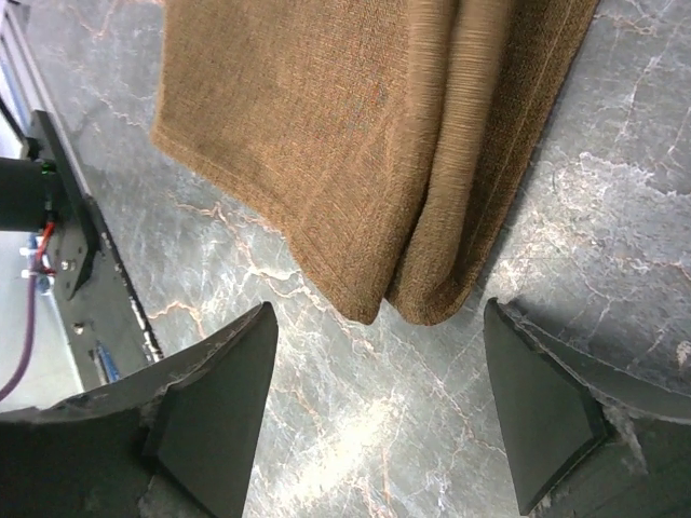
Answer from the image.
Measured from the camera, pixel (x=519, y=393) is 11.0 cm away.
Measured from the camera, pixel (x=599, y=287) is 12.7 cm away.
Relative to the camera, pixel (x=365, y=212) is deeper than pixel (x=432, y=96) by 3.1 cm.
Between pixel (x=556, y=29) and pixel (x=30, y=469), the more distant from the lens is pixel (x=556, y=29).
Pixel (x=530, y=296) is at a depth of 14.1 cm.
